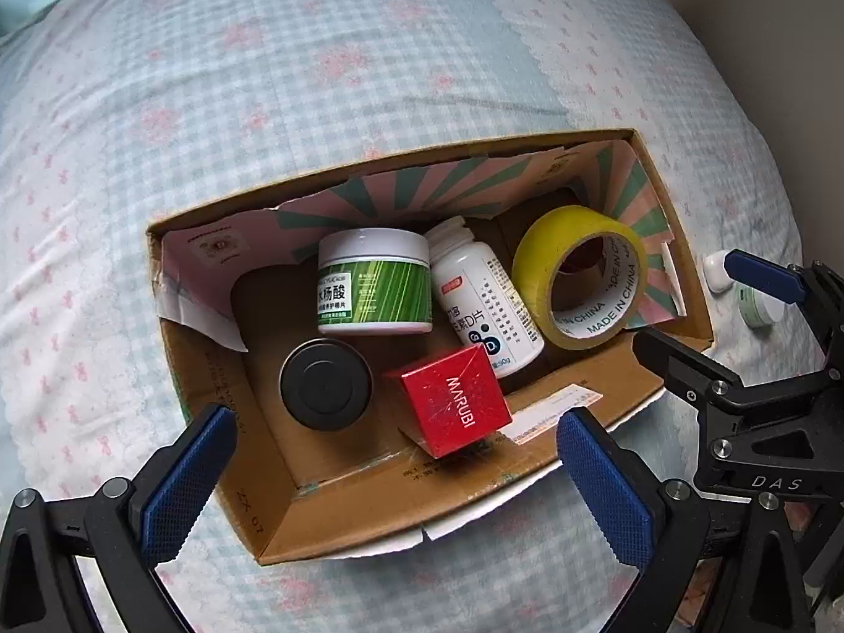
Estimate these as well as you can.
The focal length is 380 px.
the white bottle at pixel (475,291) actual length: 10 centimeters
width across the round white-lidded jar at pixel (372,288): 6 centimeters
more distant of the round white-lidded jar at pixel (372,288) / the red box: the round white-lidded jar
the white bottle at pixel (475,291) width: 5 centimeters
